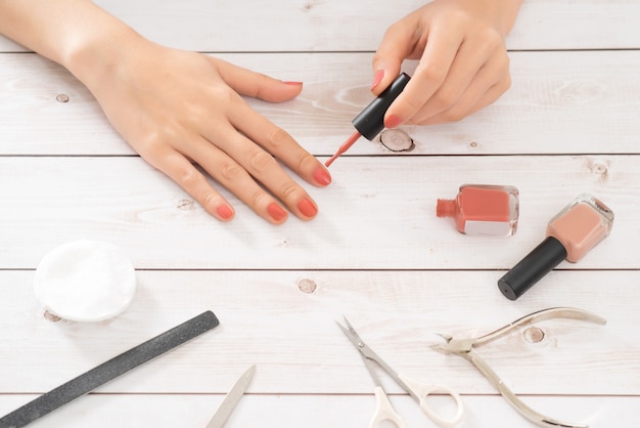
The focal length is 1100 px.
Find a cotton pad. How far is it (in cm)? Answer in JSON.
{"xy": [85, 281], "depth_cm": 60.7}
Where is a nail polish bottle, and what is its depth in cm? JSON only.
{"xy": [560, 244], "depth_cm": 62.2}
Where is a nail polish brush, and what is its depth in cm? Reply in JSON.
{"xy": [372, 116], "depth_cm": 62.9}
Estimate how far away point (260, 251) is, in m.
0.633
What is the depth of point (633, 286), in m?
0.625
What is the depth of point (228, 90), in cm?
66.2
